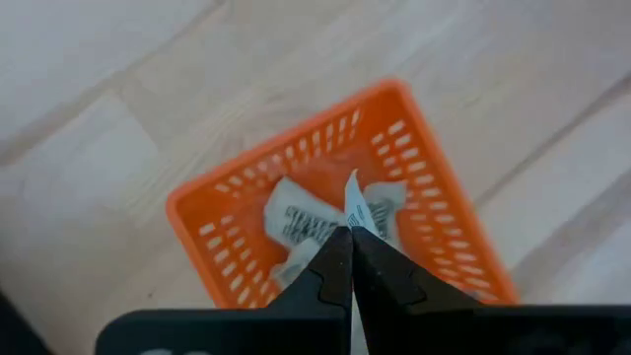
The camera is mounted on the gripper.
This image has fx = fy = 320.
So how far away from us is point (545, 45) in this picture, in m? Reply in plain English.
0.196m or so.

I want to know how far the orange tray located at (433, 206) is from the camera. Give it in m. Reply in plain English.
About 0.157m from the camera.

Tell me how far into the scene point (246, 96) sits, measured from the camera. Give it in m. Reply in plain English.
That's 0.187m.

What's the range from the camera to point (475, 138), in m? Reply in plain English.
Close to 0.192m.

